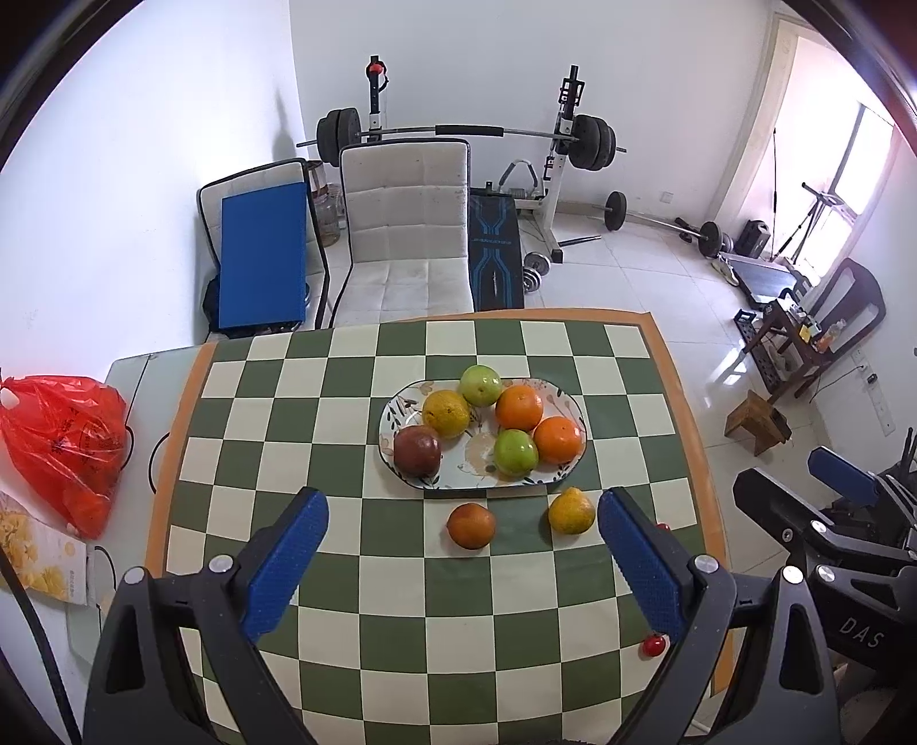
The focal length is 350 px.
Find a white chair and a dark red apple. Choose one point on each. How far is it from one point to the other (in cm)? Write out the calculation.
White chair: pixel (407, 230), depth ≈ 107.0 cm
Dark red apple: pixel (417, 450), depth ≈ 39.5 cm
Difference in the image plane ≈ 60.9 cm
Depth difference = 107.0 - 39.5 = 67.5 cm
Total distance = sqrt(difference in the image plane^2 + depth difference^2) = sqrt(60.9^2 + 67.5^2) = 90.9 cm
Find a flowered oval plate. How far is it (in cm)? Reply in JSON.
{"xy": [565, 402], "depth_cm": 49.0}
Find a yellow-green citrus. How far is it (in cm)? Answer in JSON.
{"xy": [571, 510], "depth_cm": 37.7}
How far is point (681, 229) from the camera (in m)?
2.11
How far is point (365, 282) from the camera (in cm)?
108.6
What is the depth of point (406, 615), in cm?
35.2
